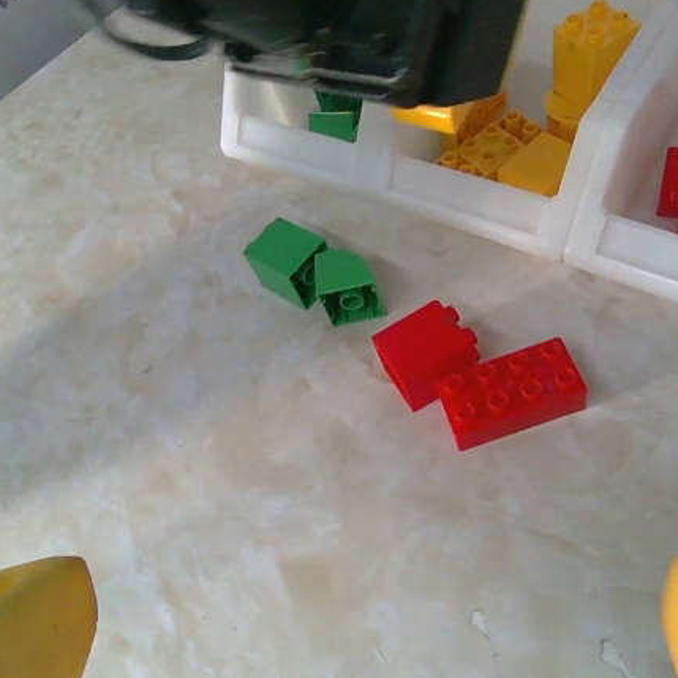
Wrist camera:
[request] A tool is carried from the yellow brick at 595,37 straight over to the green brick at 283,252. Does it head right or left in the picture?
[reply] Left.
[request] If you number the objects in this photo along a horizontal line so that the yellow brick at 595,37 gets a larger number than the green brick at 283,252, do you start counting from the right or left?
[reply] Left.
[request] If this picture were rotated 90 degrees counterclockwise, which of the green brick at 283,252 or the yellow brick at 595,37 would be further left?
[reply] The yellow brick.
